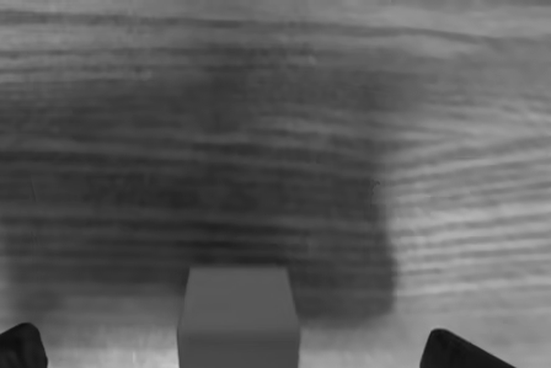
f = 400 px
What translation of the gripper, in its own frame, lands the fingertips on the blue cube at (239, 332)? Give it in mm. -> 1 mm right, 16 mm up, 11 mm back
